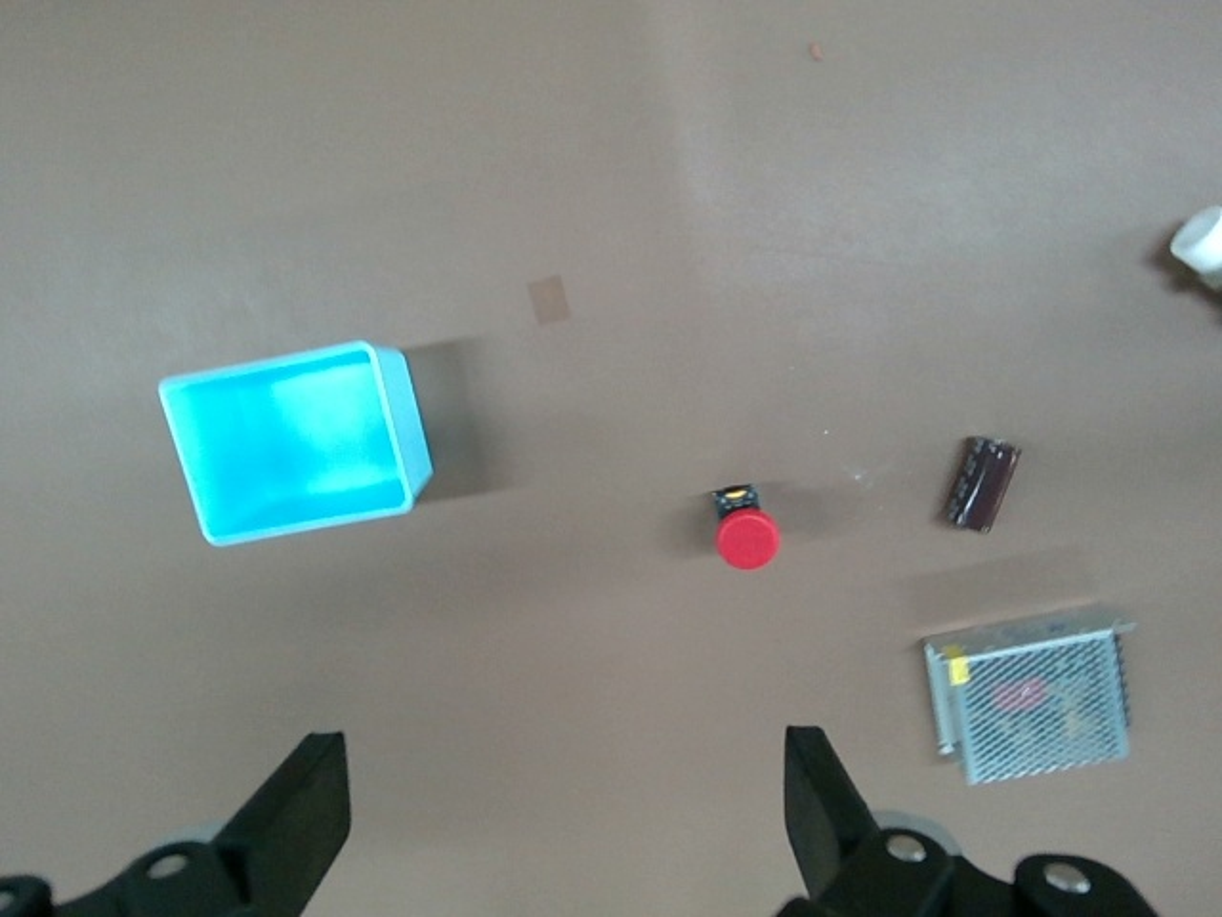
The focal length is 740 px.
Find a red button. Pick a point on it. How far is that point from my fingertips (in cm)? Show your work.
Where the fingertips would meet: pixel (570, 746), depth ≈ 16.4 cm
Red button: pixel (749, 535), depth ≈ 46.6 cm
Ahead = object depth − fingertip depth = 46.6 − 16.4 = 30.2 cm
Right of the fingertips ≈ 9.4 cm
Down from the fingertips ≈ -1.9 cm
Straight-line distance = √(ahead² + right² + down²) = √(30.2² + 9.4² + (-1.9)²) = 31.7 cm
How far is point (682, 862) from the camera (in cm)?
59.7
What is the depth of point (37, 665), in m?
0.595
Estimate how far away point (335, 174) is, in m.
0.502
